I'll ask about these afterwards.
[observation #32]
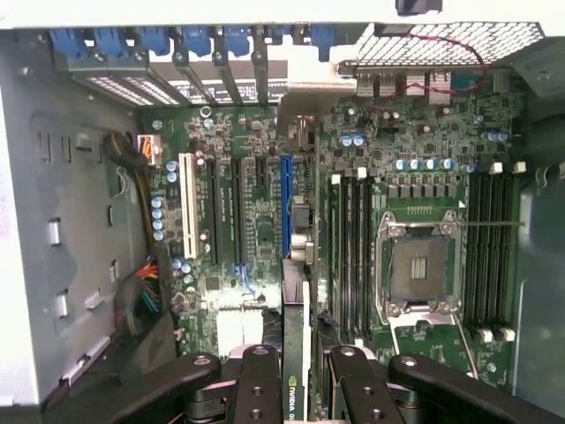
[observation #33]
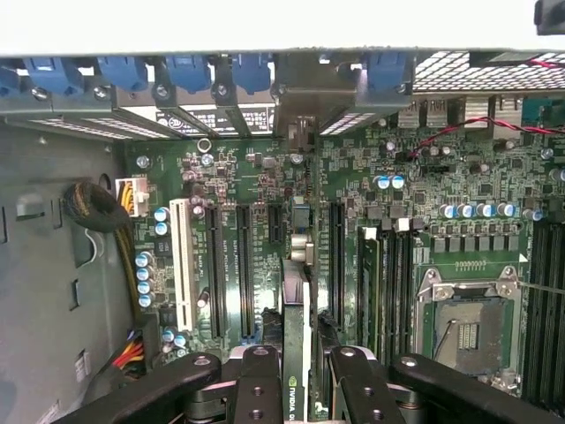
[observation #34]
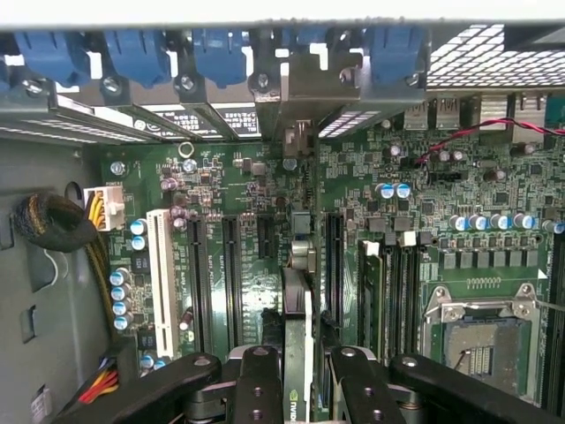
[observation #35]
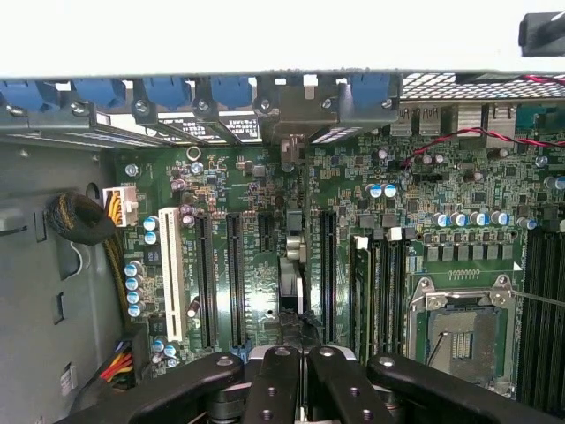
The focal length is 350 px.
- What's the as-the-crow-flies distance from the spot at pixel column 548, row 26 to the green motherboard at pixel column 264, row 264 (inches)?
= 7.4
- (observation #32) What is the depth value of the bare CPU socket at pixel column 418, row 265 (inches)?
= 12.1
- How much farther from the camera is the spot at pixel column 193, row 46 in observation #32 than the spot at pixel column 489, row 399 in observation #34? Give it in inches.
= 3.5
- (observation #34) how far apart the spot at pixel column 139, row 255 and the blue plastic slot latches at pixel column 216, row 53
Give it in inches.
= 6.1
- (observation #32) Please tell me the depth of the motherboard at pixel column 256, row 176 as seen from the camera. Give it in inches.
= 11.3
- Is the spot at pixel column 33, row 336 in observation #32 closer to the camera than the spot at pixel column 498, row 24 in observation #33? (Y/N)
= N
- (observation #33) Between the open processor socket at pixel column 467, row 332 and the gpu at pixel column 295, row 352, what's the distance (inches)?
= 7.0
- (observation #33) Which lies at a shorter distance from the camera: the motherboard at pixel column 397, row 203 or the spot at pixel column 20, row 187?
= spot at pixel column 20, row 187
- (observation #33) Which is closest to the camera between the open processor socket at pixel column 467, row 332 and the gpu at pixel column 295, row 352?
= gpu
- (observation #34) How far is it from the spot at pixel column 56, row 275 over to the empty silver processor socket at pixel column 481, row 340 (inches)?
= 9.7
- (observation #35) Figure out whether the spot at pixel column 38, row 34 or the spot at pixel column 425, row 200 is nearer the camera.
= spot at pixel column 38, row 34
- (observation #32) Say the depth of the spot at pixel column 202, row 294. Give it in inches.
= 12.0
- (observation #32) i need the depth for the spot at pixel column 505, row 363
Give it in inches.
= 12.8
